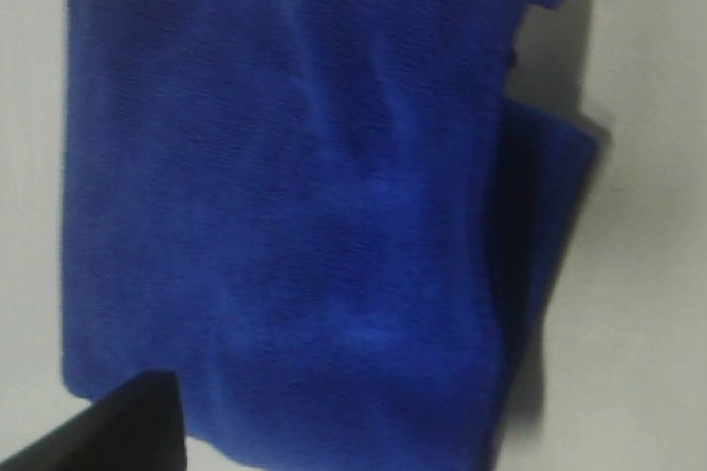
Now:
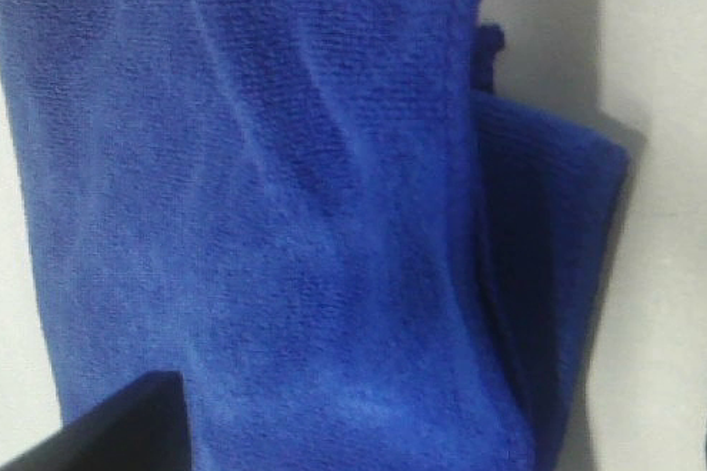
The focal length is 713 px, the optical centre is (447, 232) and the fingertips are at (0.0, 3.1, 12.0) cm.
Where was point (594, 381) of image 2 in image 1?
[551, 314]
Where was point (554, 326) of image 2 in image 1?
[529, 266]
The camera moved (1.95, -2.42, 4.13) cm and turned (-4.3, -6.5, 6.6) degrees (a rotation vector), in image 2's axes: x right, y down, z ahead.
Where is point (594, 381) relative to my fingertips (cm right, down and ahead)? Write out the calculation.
Same point in image 1: (551, 314)
Lens distortion: small
Corrected for the turn = (551, 314) rotated by (4.3, 6.5, -6.6) degrees = (640, 244)
Disparity in y = 244 − 381 = -137 px
Pixels from centre = 244 − 232 = 12 px
Depth = (focal length × move down − pixels from centre × move ahead) ÷ disparity = (713 × (-2.42) − 12 × 4.13) ÷ (-137) = (-1725.46 − 49.56) ÷ (-137) = -1775.02 ÷ (-137) = 13.0 cm
Right of the camera = (x − centre x) × depth ÷ focal length = (594 − 447) × 13.0 ÷ 713 = 2.7 cm
Down from the camera = (y − centre y) × depth ÷ focal length = (381 − 232) × 13.0 ÷ 713 = 2.7 cm
Offset = (right, down, depth) − fingertips = (2.7, 2.7, 13.0) − (0.0, 3.1, 12.0) = (2.7, -0.4, 1.0) cm
Between the fingers? maybe
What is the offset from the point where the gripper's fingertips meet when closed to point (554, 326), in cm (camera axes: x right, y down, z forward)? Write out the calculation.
Same point in image 1: (529, 266)
Lens distortion: small
Corrected for the turn = (529, 266) rotated by (4.3, 6.5, -6.6) degrees = (613, 198)
Disparity in y = 198 − 326 = -128 px
Pixels from centre = 198 − 232 = -34 px
Depth = (focal length × move down − pixels from centre × move ahead) ÷ disparity = (713 × (-2.42) − (-34) × 4.13) ÷ (-128) = (-1725.46 − (-140.42)) ÷ (-128) = -1585.04 ÷ (-128) = 12.4 cm
Right of the camera = (x − centre x) × depth ÷ focal length = (554 − 447) × 12.4 ÷ 713 = 1.9 cm
Down from the camera = (y − centre y) × depth ÷ focal length = (326 − 232) × 12.4 ÷ 713 = 1.6 cm
Offset = (right, down, depth) − fingertips = (1.9, 1.6, 12.4) − (0.0, 3.1, 12.0) = (1.9, -1.5, 0.4) cm
Between the fingers? maybe
